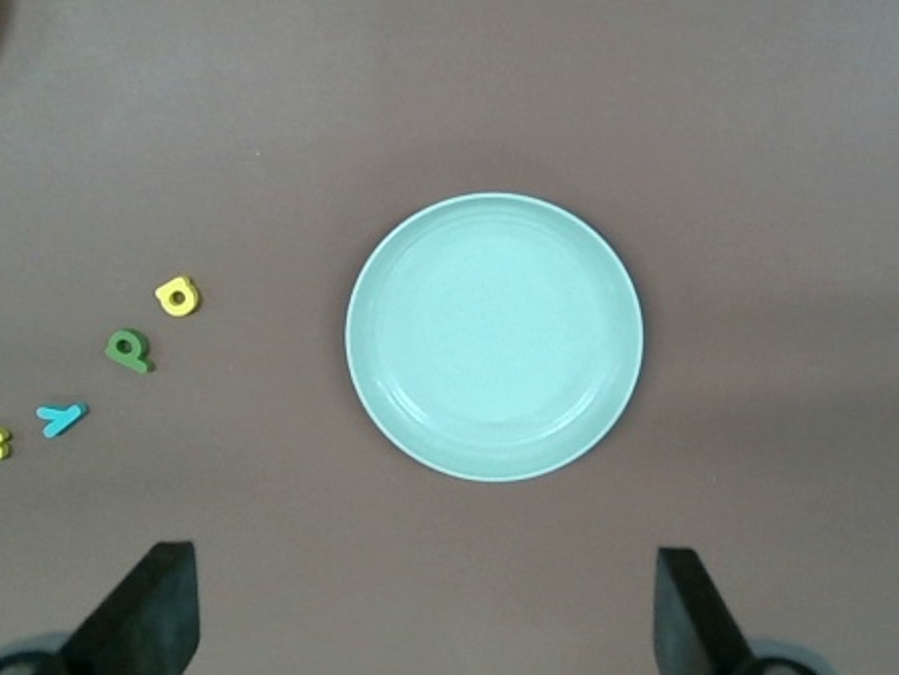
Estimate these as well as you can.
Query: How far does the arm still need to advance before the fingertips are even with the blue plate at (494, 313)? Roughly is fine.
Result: Approximately 38 cm
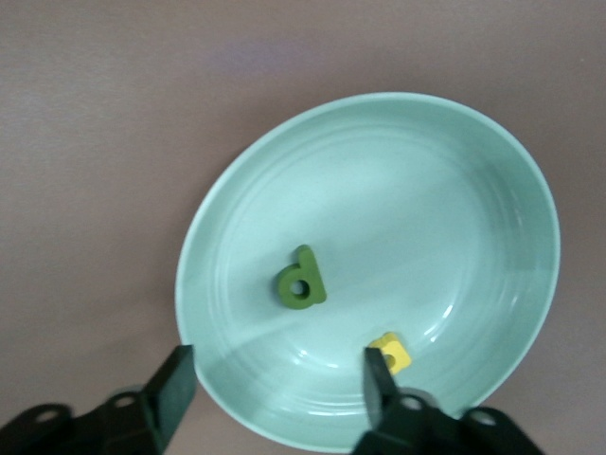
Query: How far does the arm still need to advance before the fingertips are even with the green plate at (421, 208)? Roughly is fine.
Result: Approximately 4 cm
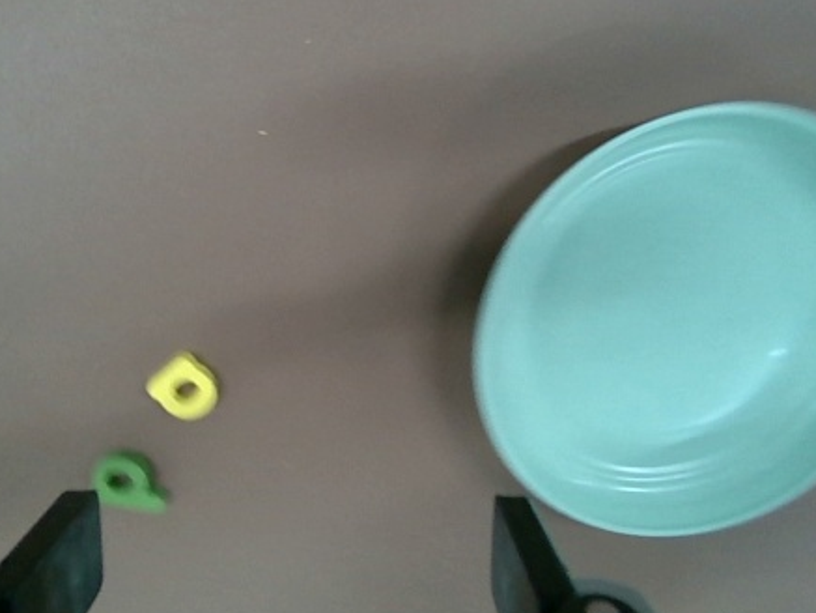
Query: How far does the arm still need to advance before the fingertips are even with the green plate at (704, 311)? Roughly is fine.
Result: Approximately 17 cm
